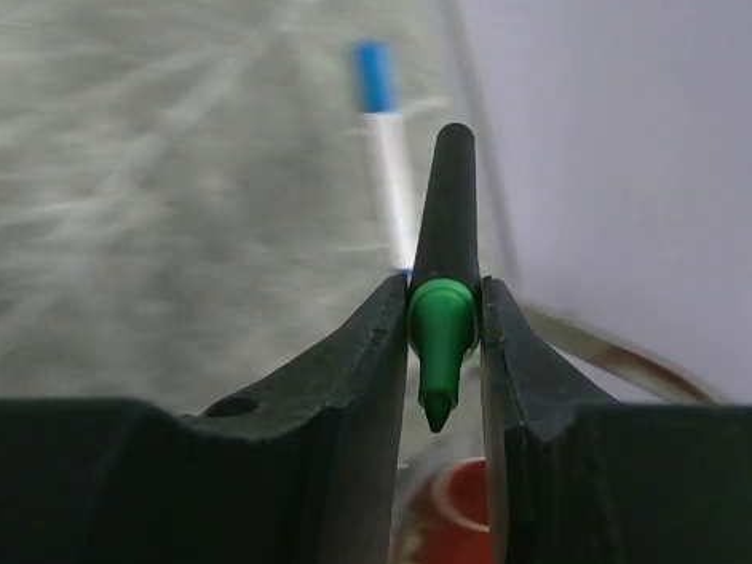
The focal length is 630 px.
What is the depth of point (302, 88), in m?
0.251
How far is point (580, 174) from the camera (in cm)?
37.8
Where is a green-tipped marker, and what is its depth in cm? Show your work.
Pixel: (444, 278)
Edge pixels: (412, 278), (479, 278)
Size in pixels = 479 - 412 = 67 px
Physical size: about 1.4 cm
Distance = focal length * physical size / size in pixels = 630 * 1.4 / 67 = 13.2 cm
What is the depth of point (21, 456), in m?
0.032
